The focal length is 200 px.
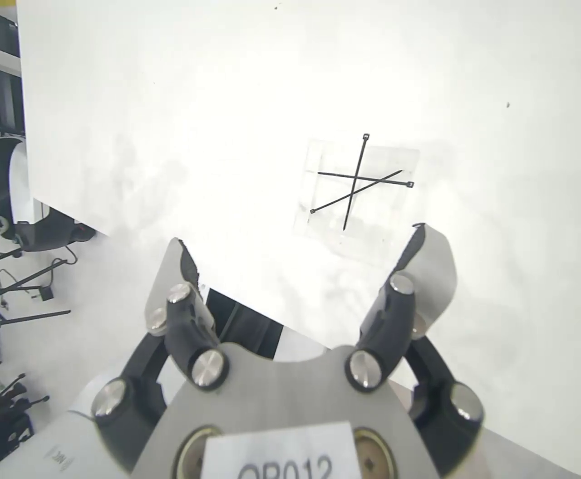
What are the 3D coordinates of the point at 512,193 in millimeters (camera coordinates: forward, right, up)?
(178, 182, 27)

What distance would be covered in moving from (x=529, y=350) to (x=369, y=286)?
148 millimetres

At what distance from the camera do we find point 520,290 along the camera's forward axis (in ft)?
0.607

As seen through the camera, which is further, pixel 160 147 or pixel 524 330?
pixel 160 147

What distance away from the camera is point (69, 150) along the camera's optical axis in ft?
1.204

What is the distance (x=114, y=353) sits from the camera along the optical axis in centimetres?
171.0

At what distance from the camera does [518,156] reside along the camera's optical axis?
172 millimetres

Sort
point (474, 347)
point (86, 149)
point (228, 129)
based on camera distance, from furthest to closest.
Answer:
point (86, 149)
point (228, 129)
point (474, 347)

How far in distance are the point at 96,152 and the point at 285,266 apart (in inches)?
15.37

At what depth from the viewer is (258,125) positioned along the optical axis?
250 mm

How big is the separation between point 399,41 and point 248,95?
0.169 meters

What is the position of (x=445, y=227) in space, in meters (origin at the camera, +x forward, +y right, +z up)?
(0.199, 0.138, -0.003)

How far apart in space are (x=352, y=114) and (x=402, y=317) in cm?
20.6

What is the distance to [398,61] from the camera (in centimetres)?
19.0

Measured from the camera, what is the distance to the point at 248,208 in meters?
0.273

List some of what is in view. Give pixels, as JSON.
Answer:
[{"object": "clear square sheet", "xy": [398, 159]}]

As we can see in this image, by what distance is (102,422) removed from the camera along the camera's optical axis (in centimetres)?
5.7

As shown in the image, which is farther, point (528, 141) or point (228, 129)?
point (228, 129)
